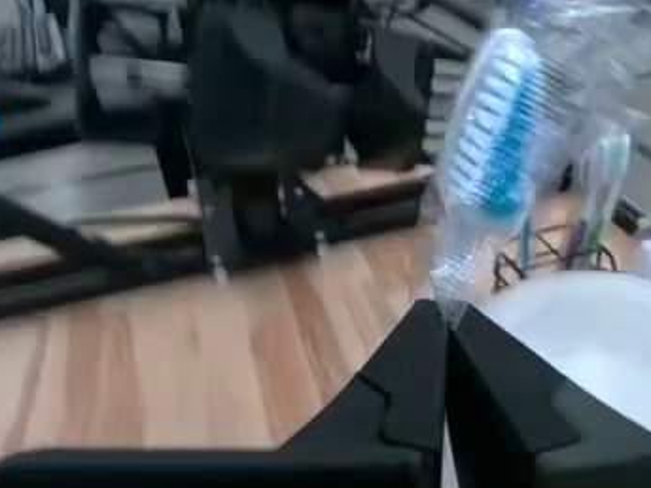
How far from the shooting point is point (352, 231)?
2.206 ft

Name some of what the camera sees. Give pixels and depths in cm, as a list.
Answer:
- brush [494,133]: 9.5 cm

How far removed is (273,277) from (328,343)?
0.120 meters

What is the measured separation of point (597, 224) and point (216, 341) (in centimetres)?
33.7

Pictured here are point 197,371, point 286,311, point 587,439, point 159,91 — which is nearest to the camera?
point 587,439

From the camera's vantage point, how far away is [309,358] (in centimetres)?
52.8

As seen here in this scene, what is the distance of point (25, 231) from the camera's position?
58.8cm

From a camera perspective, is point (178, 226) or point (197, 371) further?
point (178, 226)

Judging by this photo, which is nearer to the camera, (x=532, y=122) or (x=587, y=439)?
(x=587, y=439)

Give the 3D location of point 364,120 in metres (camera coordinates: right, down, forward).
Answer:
(0.016, -0.051, 0.250)

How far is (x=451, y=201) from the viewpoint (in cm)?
9.8

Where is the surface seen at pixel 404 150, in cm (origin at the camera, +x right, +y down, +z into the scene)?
(3.2, -3.8, 24.8)

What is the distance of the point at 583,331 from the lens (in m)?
0.208

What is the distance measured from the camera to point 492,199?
3.76 inches

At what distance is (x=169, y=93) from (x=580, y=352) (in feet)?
0.613

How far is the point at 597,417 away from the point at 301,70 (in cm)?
16.6

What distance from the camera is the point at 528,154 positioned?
94 millimetres

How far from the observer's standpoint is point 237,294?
0.616 m
